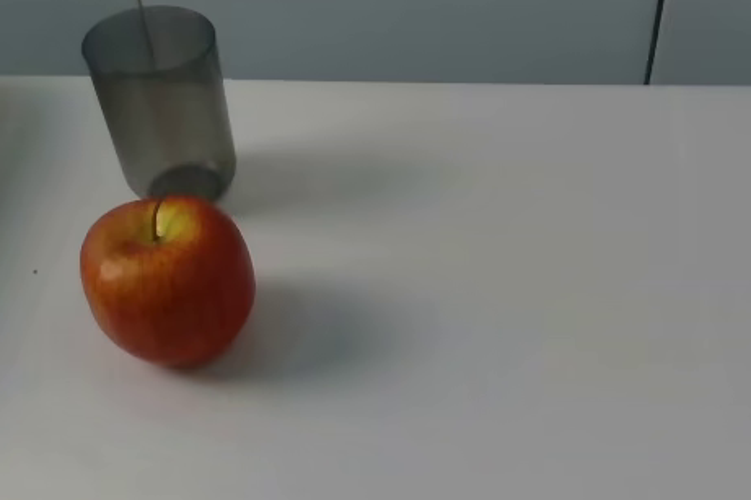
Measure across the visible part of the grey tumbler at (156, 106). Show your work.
Real span ≈ 6.3 cm
Edges: (104, 115), (223, 96)
Span in pixels = √((223 − 104)² + (115 − 96)²) = 121 px
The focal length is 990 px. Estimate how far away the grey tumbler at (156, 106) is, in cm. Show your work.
Distance from the camera = focal length × real span / span in pixels = 990 × 6.3 / 121 = 51.5 cm
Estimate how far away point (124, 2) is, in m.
0.735
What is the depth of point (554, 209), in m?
0.573
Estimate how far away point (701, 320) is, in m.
0.518
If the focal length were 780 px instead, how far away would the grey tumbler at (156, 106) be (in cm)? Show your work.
Distance from the camera = focal length × real span / span in pixels = 780 × 6.3 / 121 = 40.6 cm
